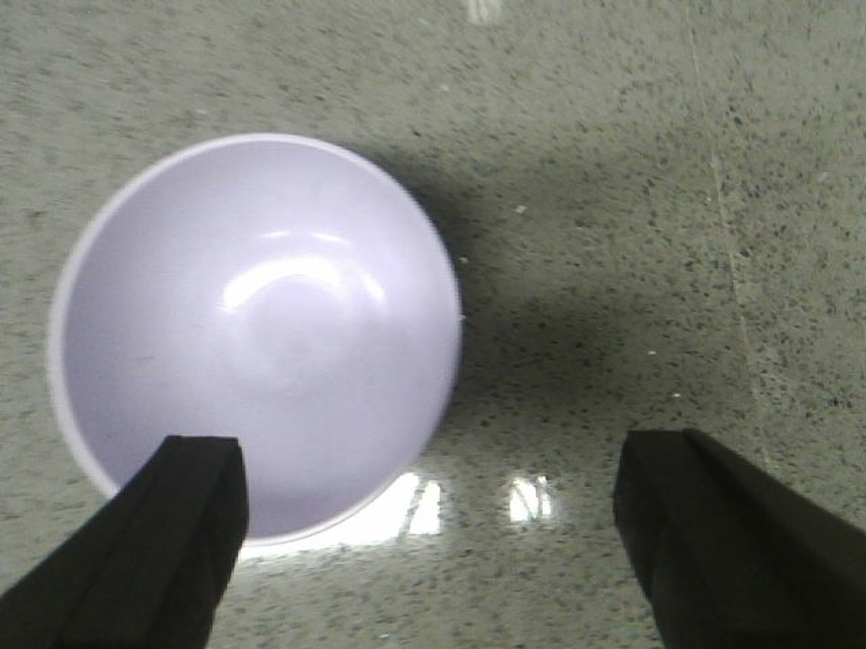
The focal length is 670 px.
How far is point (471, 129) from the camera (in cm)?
27.9
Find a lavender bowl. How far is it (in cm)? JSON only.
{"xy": [259, 331], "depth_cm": 26.0}
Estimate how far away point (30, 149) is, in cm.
28.8
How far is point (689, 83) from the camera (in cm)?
27.8
